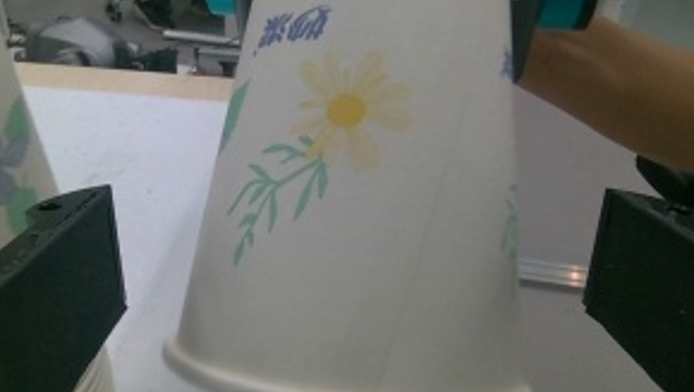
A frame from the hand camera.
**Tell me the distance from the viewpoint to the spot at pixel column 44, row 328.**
about 3in

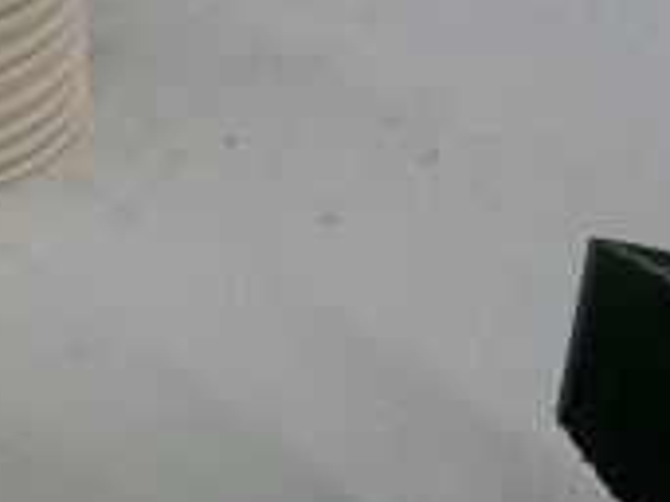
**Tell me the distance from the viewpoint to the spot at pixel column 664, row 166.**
about 8in

